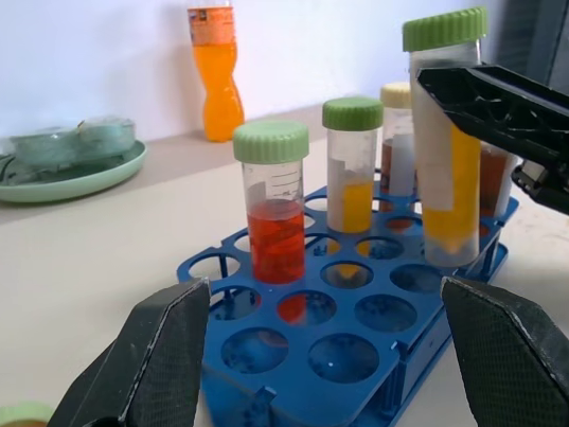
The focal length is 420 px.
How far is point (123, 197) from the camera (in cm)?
45.9
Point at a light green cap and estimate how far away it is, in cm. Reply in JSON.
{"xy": [349, 113], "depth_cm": 22.0}
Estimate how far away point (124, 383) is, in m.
0.061
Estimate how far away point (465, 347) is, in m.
0.091
